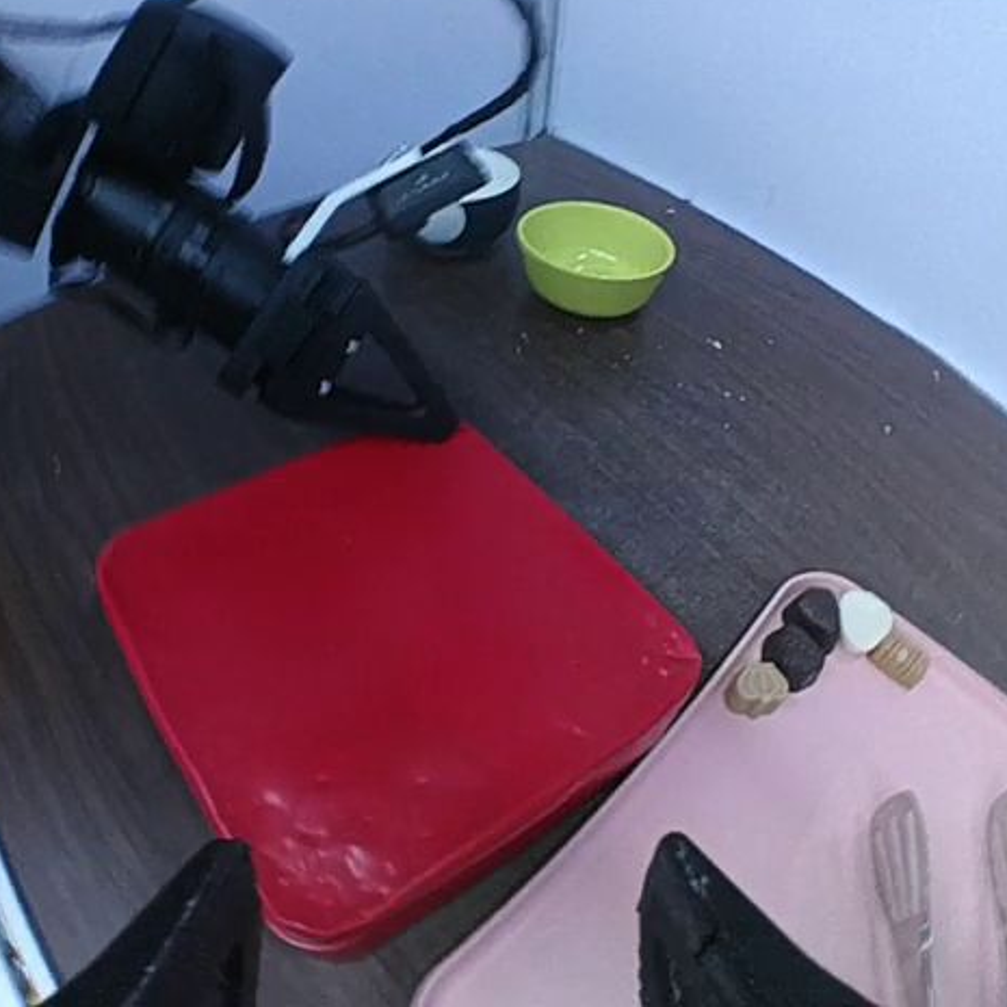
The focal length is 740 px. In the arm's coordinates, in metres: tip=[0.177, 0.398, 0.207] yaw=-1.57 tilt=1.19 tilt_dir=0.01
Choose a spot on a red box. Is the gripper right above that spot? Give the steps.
Red box: pixel (380, 659)
Where the gripper would land: (462, 991)
Offset right in the picture ≈ -0.026 m
Offset up in the picture ≈ 0.109 m
Picture right, in the arm's axes = (cos(yaw), sin(yaw)) = (cos(-1.57), sin(-1.57)) = (0.001, -1.000)
Picture up, in the arm's axes = (-sin(yaw), cos(yaw)) = (1.000, 0.001)
Move = offset right × picture right + offset up × picture up = -0.026 × (0.001, -1.000) + 0.109 × (1.000, 0.001) = (0.109, 0.026) m
Goal = tip + move = (0.177, 0.398) + (0.109, 0.026) = (0.286, 0.424) m
Length of the move = √(0.109² + 0.026²) = 0.112 m
Lined up (within 0.02 m)? 0.112 ≥ 0.02, so no
